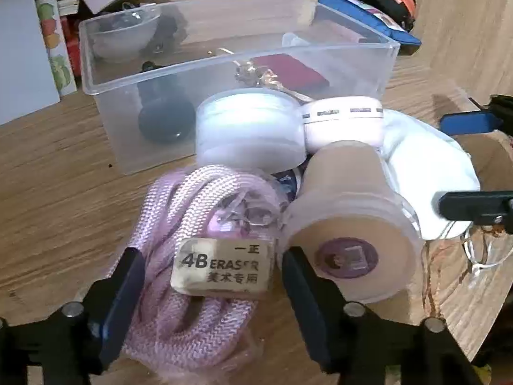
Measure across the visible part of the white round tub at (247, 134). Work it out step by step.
Real size ≈ 6.1 cm
Edges: (195, 129), (304, 132)
Size in pixels = √((304 − 195)² + (132 − 129)²) = 109 px
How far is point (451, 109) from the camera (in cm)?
28.1
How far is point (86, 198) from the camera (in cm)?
18.0
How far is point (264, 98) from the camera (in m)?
0.147
